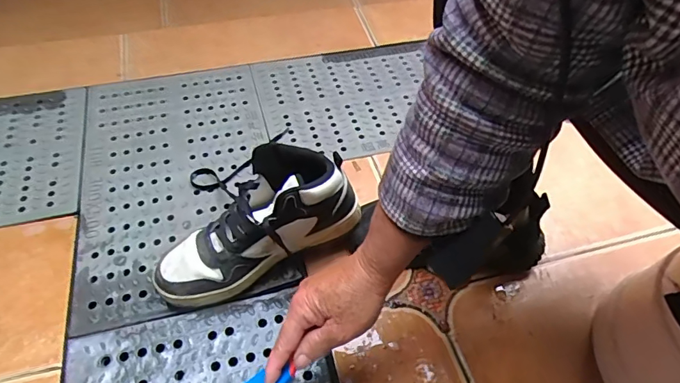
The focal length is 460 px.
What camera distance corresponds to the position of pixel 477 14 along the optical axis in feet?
0.93

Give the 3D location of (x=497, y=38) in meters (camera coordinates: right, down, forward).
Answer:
(0.094, -0.091, 0.277)

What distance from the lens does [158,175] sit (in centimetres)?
67.5

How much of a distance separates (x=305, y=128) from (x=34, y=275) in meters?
0.42

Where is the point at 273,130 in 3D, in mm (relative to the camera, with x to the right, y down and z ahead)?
(-105, -97, 736)

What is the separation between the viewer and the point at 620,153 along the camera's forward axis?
0.36m

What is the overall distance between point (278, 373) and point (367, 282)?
12.5 centimetres

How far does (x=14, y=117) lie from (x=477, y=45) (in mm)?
740

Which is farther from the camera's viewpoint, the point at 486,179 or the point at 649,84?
the point at 486,179

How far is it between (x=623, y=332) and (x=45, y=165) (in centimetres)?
79.5

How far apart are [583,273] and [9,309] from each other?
72.5cm

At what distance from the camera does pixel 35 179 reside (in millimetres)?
667

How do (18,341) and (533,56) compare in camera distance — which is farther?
(18,341)

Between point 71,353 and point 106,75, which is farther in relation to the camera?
point 106,75

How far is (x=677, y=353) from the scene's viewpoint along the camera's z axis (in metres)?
0.47

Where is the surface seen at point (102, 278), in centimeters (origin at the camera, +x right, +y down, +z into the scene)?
(-30.1, 11.0, 58.9)

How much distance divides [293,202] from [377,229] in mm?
136

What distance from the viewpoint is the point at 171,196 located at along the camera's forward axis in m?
0.65

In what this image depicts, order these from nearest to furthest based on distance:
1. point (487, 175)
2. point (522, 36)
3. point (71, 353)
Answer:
point (522, 36) → point (487, 175) → point (71, 353)

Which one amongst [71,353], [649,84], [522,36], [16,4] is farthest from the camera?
[16,4]

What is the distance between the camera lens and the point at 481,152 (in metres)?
0.33

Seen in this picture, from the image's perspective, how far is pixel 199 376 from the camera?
0.52 metres

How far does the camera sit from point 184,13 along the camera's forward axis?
0.96 m
